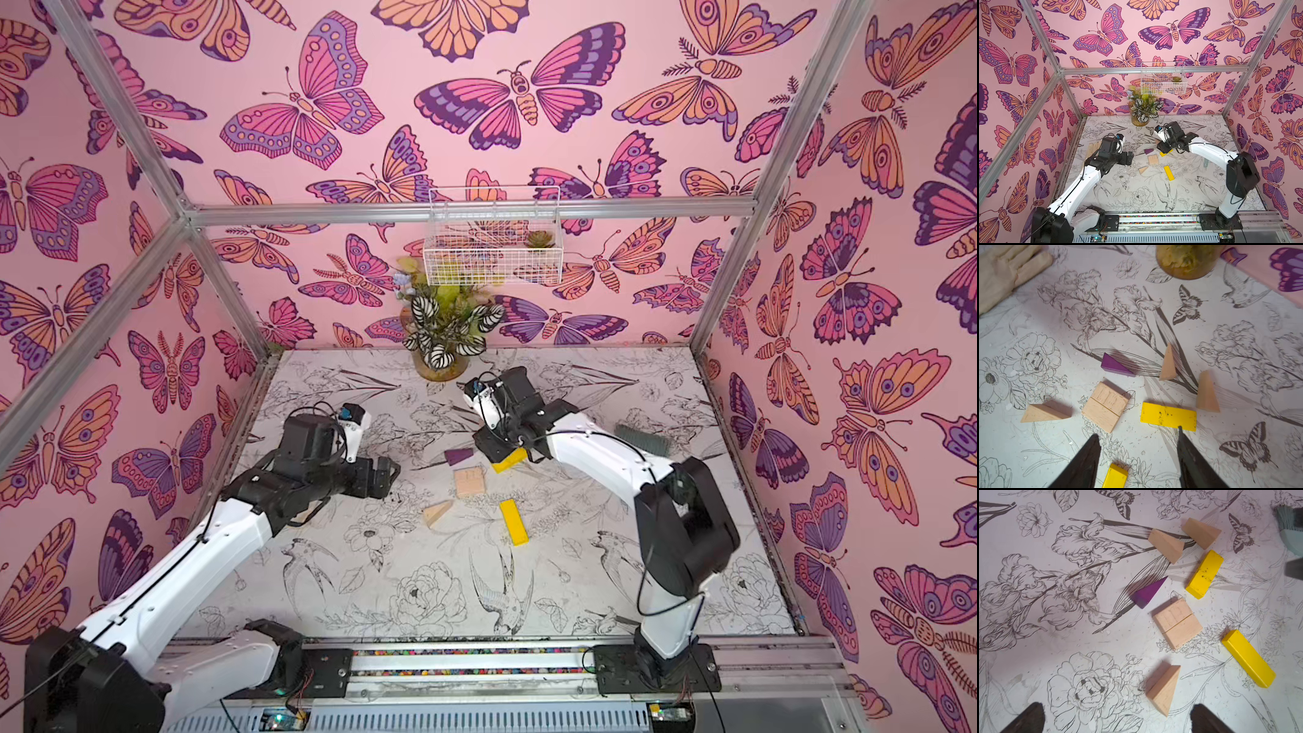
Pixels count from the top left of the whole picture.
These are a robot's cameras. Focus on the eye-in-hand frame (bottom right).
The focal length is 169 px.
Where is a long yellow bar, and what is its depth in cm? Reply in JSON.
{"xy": [1247, 657], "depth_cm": 27.1}
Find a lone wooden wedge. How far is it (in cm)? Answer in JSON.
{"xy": [1163, 689], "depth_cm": 22.4}
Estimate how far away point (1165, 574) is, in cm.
30.2
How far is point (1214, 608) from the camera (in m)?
0.301
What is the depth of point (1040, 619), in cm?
25.0
